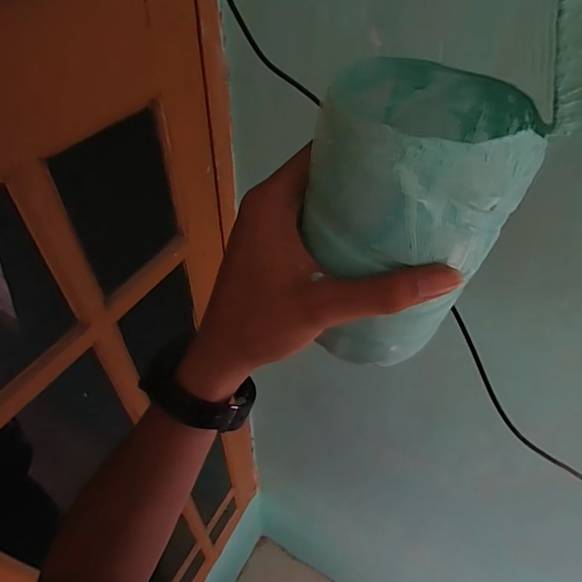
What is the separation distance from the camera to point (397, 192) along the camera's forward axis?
0.161 m

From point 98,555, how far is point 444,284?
0.936 feet

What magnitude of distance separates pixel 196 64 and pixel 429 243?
0.333 meters

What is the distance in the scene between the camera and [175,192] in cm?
46.0

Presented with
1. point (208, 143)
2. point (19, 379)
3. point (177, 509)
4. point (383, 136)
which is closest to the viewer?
point (383, 136)

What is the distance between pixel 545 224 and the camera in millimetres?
394

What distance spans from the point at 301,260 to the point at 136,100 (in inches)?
9.90

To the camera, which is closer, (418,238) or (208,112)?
(418,238)

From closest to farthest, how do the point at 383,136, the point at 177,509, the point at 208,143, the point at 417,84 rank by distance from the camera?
the point at 383,136 < the point at 417,84 < the point at 177,509 < the point at 208,143

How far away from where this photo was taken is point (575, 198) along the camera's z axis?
373 mm

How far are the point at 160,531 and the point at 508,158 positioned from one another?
31.3 cm

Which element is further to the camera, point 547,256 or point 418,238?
point 547,256

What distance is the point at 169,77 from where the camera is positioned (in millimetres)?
383

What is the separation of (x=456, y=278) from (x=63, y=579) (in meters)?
0.317

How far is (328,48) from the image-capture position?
0.374 metres

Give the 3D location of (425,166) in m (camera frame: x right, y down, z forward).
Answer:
(0.048, -0.044, 0.153)

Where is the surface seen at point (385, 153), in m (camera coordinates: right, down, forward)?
(0.034, -0.049, 0.154)

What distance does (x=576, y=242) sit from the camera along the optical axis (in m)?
0.390

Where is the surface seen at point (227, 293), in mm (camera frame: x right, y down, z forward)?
(-32, 2, 219)

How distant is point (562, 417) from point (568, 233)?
0.800 ft

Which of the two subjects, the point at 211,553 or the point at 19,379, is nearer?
the point at 19,379

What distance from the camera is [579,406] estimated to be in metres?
0.492

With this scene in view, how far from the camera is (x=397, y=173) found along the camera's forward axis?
0.156 meters
